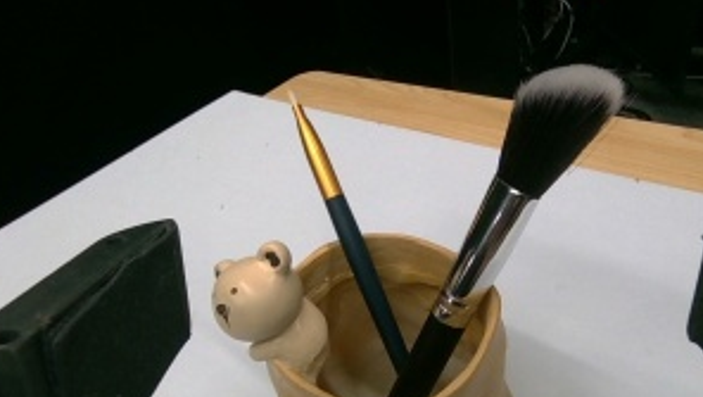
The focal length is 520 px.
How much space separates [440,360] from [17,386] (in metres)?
0.125

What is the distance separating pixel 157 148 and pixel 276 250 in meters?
0.368

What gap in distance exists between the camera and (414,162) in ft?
1.184

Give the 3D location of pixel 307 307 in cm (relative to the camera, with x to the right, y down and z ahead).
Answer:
(-1.3, 3.3, 15.8)

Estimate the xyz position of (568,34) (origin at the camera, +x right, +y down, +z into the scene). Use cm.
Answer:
(72.2, -54.4, 167.6)

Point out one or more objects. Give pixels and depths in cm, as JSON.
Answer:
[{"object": "big brush", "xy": [495, 227], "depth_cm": 14.2}, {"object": "thin brush", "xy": [347, 231], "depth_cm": 17.9}, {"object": "small bear", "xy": [264, 300], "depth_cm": 14.4}]

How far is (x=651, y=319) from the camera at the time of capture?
0.214 m

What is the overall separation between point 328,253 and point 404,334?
46mm

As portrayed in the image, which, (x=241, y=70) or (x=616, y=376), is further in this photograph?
(x=241, y=70)

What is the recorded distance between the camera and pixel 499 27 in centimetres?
140.8

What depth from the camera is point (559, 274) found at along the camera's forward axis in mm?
248

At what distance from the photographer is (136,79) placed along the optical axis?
91.0 centimetres

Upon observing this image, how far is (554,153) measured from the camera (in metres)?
0.129

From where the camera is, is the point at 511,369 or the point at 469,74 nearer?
the point at 511,369

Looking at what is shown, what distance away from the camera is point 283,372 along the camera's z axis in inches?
5.81

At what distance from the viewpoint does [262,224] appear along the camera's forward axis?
34.6cm

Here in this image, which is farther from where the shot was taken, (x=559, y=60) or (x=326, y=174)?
(x=559, y=60)

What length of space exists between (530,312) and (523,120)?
132 millimetres
